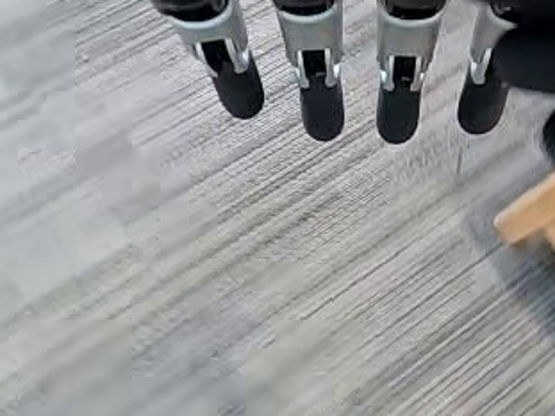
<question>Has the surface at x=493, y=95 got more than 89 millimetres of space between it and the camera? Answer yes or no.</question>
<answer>yes</answer>
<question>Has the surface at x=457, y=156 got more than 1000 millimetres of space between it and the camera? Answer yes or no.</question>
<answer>no</answer>
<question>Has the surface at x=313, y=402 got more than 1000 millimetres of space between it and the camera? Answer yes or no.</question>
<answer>no</answer>
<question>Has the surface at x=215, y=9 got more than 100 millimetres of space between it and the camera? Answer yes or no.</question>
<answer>yes</answer>
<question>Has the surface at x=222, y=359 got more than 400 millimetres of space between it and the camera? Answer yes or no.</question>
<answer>yes</answer>
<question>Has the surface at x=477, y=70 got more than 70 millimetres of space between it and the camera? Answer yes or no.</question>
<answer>yes</answer>
